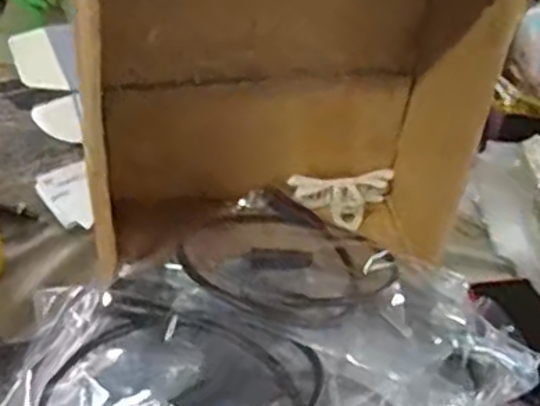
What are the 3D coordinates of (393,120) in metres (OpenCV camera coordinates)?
(0.140, -0.094, 0.879)

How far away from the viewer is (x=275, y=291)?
0.751 m

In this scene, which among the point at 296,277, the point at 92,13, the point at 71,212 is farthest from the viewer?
the point at 71,212

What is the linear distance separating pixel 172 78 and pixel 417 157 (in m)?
0.281

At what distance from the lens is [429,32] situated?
796 mm

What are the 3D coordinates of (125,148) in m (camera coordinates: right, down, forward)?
(-0.152, -0.058, 0.814)

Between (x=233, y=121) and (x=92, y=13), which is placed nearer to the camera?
(x=92, y=13)

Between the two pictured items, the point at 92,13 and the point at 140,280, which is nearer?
the point at 92,13

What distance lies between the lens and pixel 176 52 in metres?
0.766

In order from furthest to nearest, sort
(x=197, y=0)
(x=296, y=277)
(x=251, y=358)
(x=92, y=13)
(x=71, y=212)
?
(x=71, y=212), (x=296, y=277), (x=197, y=0), (x=251, y=358), (x=92, y=13)

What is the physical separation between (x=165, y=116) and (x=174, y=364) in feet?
0.957

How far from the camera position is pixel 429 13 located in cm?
78.1

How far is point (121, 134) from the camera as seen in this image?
80.1 centimetres

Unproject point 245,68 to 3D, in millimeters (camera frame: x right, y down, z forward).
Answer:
(-26, -140, 808)

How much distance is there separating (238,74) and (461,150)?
242 mm

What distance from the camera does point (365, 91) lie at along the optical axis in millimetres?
847

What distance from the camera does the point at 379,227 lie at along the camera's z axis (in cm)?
91.4

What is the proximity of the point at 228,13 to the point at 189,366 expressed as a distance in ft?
1.127

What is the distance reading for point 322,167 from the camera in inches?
36.16

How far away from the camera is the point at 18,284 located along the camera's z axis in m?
0.818

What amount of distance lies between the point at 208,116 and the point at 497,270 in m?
0.378

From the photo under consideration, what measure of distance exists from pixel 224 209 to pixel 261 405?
0.326m
